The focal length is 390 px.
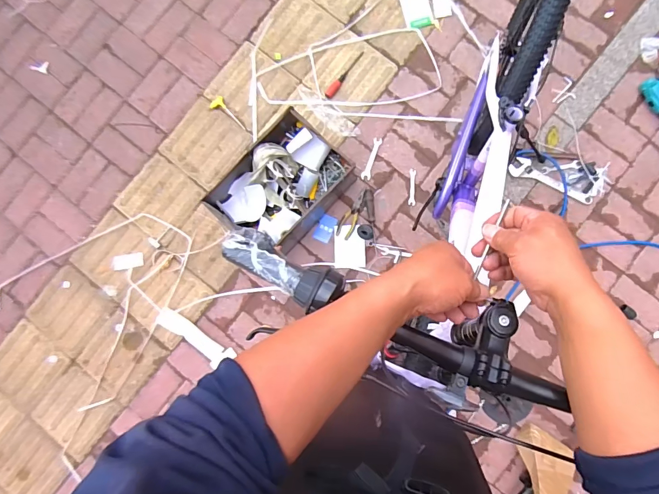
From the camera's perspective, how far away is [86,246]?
1423 millimetres

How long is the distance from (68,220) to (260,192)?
2.291 feet

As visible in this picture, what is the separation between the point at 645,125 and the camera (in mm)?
1184

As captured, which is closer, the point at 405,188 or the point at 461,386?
the point at 461,386

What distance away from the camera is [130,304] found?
1409mm

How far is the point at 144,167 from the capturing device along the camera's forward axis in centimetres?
144.2

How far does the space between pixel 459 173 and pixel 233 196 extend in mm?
747

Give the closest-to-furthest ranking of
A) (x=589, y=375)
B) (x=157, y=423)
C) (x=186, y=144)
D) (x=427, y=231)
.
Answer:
1. (x=157, y=423)
2. (x=589, y=375)
3. (x=427, y=231)
4. (x=186, y=144)

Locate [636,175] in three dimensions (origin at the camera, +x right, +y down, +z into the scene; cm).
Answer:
(99.1, -23.2, 117.6)

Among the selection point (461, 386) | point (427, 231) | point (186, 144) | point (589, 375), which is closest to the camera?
point (589, 375)

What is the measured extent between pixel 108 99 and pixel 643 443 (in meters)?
1.706

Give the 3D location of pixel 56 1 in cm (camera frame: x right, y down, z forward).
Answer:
(-99.2, -90.1, 153.6)

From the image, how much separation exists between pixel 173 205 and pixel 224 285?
0.331 meters

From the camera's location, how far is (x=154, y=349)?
1378 millimetres

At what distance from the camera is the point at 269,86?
1.394 m

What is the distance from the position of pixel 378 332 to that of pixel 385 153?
1058mm

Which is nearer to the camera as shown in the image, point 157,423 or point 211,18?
point 157,423

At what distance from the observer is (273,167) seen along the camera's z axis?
119.4 cm

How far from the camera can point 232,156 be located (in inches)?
55.14

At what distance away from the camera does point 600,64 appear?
4.027ft

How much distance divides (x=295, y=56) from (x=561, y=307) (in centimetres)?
130.0

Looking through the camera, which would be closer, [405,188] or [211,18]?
[405,188]

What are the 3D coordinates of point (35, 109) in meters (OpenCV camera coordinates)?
(-1.050, -0.495, 1.516)
